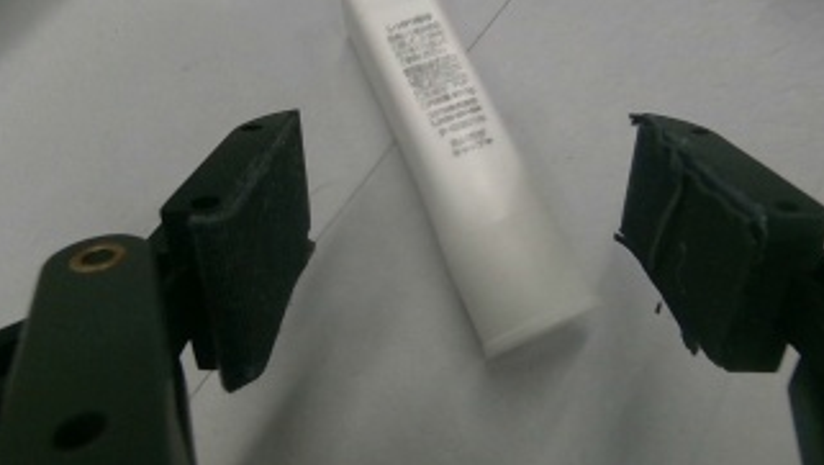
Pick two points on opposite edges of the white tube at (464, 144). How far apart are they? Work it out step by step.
Real span ≈ 2.0 cm
Opposite edges: (412, 171), (502, 126)
Span in the image = √((502 − 412)² + (171 − 126)²) = 101 px
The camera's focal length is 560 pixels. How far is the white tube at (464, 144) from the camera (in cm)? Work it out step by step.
Depth = focal length × real span / span in the image = 560 × 2.0 / 101 = 11.1 cm
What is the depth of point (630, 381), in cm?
12.0
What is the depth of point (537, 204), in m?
0.11
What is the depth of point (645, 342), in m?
0.12
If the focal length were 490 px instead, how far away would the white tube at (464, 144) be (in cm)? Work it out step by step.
Depth = focal length × real span / span in the image = 490 × 2.0 / 101 = 9.7 cm
